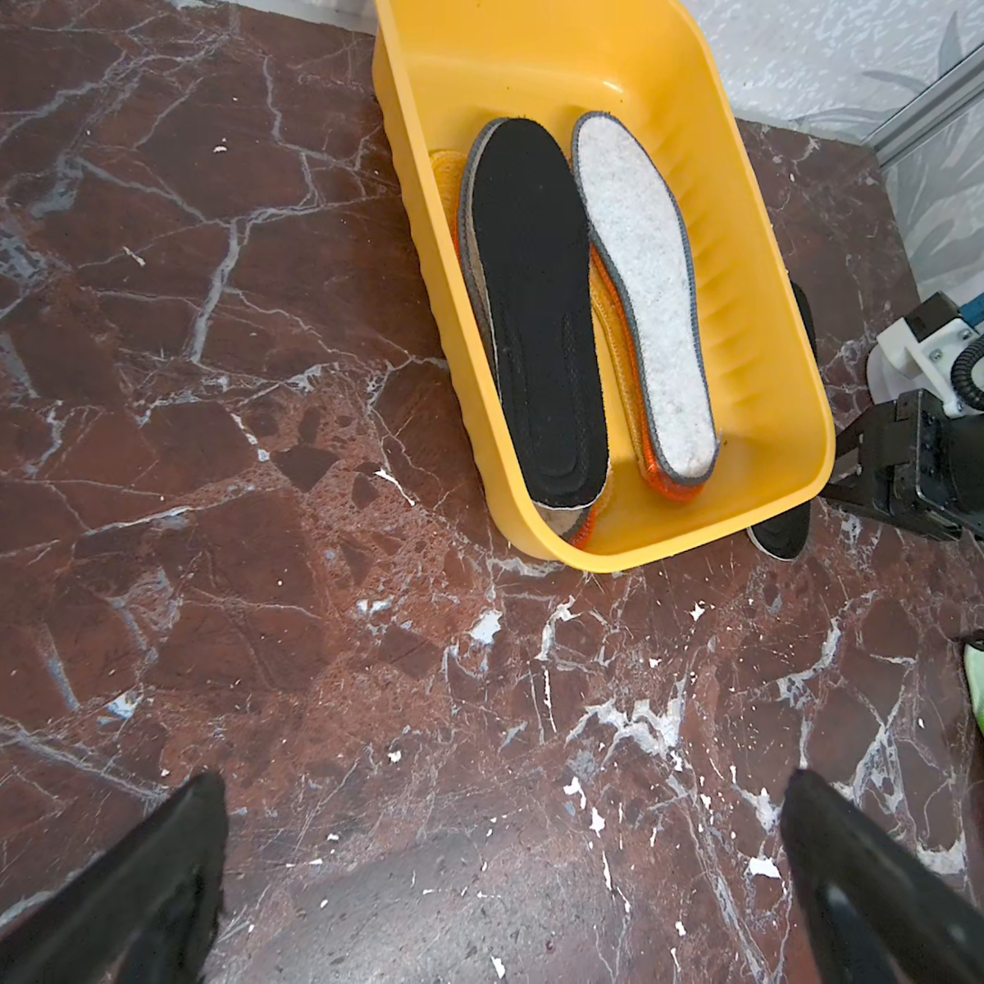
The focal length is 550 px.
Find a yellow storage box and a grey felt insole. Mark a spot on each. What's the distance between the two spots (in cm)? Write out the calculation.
Yellow storage box: pixel (741, 280), depth ~ 40.2 cm
Grey felt insole: pixel (648, 289), depth ~ 37.6 cm
Difference in the image plane ~ 7.6 cm
Depth difference = 40.2 - 37.6 = 2.6 cm
Total distance = sqrt(difference in the image plane**2 + depth difference**2) = sqrt(7.6**2 + 2.6**2) = 8.0 cm
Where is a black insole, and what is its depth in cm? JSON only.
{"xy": [531, 322], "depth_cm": 32.4}
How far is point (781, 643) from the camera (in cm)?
40.8
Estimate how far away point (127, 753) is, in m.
0.237
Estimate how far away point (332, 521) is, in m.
0.291
